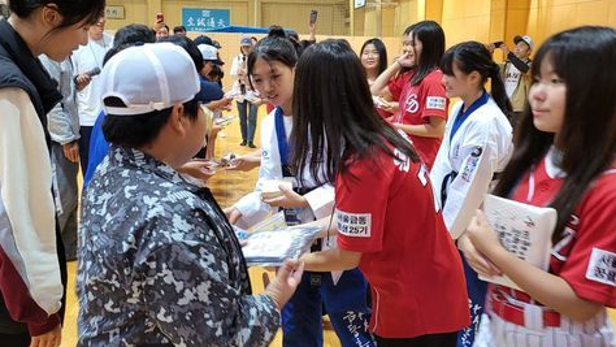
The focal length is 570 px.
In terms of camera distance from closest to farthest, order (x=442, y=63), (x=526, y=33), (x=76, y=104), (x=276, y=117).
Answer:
1. (x=276, y=117)
2. (x=442, y=63)
3. (x=76, y=104)
4. (x=526, y=33)

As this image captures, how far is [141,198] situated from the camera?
1059 millimetres

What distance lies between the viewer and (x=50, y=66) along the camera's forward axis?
12.1 feet

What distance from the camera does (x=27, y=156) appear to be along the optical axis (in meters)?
1.43

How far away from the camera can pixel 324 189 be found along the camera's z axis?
218 cm

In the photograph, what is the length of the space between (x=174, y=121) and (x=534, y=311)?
1.01m

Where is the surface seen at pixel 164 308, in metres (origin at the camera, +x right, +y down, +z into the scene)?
(-0.27, 0.25, 1.03)

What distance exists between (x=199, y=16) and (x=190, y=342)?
23417mm

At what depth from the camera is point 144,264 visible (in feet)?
3.34

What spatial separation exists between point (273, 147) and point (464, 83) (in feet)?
3.70

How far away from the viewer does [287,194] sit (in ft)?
7.10

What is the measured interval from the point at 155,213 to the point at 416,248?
950mm

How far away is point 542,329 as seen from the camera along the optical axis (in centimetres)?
146

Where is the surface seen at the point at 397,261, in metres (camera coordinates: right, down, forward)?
(0.27, 0.27, 1.74)

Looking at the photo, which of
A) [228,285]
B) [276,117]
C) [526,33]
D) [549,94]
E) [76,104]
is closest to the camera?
[228,285]

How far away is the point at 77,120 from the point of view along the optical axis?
4076 millimetres

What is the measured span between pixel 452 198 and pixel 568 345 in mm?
1477

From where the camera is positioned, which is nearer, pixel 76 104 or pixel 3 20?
pixel 3 20

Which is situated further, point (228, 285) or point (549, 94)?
point (549, 94)

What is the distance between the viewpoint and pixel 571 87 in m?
1.40

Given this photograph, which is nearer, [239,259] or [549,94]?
[239,259]

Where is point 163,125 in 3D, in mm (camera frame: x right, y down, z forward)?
(-297, -98, 1146)

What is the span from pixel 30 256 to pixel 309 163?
97cm
